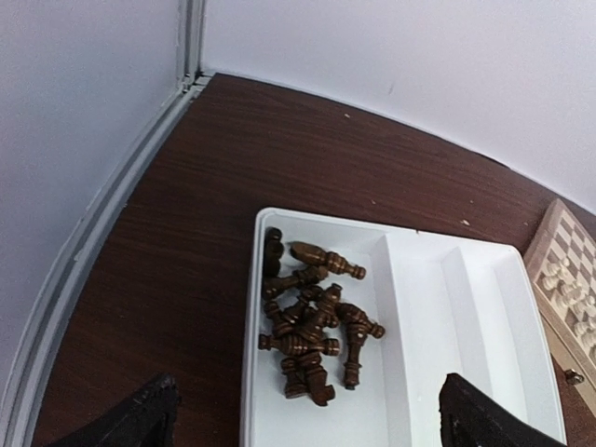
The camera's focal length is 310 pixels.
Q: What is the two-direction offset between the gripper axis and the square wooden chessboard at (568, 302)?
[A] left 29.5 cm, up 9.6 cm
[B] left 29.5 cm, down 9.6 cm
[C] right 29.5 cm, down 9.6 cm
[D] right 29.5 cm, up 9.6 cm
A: C
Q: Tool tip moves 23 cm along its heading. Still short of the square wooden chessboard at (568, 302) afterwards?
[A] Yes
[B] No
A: B
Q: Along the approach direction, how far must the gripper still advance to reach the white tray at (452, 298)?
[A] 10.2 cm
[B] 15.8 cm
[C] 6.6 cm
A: B
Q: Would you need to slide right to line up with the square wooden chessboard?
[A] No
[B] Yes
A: B
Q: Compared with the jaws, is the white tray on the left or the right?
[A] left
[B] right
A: B
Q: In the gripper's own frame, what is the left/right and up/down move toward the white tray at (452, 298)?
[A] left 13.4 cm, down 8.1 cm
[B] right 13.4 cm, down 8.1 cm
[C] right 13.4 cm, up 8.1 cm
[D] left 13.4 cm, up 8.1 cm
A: B
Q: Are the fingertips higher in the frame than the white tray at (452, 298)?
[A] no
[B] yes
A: A
